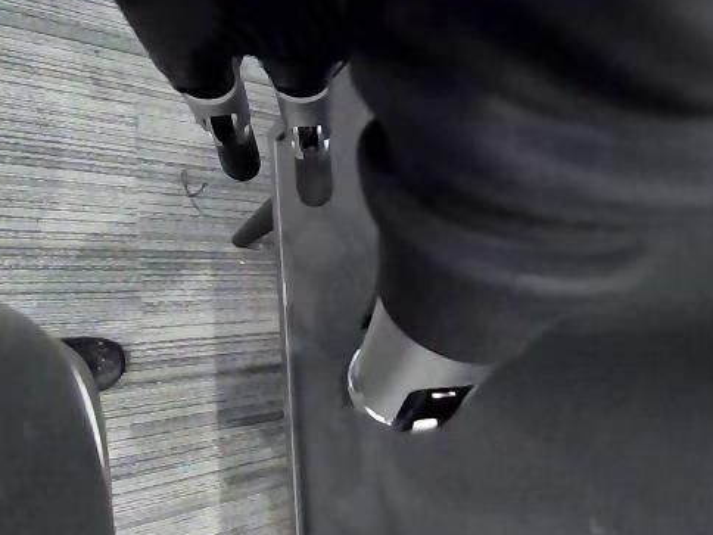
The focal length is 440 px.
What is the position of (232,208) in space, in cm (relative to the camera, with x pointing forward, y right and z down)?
(64.2, -17.9, -8.3)

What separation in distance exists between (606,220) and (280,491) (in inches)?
25.98

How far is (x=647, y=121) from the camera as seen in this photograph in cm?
5.1

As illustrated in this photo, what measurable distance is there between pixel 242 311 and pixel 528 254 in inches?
23.48

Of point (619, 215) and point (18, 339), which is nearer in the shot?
point (619, 215)

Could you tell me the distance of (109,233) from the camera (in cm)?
55.9

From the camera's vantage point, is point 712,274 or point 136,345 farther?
point 136,345

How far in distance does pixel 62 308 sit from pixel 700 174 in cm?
60.6

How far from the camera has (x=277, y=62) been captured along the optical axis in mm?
102

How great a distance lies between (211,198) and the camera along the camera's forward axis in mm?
630

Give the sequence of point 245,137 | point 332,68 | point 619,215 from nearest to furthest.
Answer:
point 619,215 → point 332,68 → point 245,137

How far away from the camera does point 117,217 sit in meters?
0.565

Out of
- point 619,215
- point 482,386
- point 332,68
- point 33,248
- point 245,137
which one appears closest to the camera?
point 619,215

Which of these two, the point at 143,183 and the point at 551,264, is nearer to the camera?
the point at 551,264

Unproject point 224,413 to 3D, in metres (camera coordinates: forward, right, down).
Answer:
(0.599, -0.174, 0.194)

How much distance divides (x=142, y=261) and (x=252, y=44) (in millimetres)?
540

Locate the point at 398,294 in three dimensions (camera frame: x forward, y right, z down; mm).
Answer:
(82, 8, 5)

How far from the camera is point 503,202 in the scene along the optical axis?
0.061 meters

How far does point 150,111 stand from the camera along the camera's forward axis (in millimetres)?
604

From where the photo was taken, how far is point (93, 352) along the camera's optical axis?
50.0 cm

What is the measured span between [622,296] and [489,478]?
0.359ft

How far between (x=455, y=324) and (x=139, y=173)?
23.83 inches

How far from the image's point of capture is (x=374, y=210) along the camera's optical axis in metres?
0.075
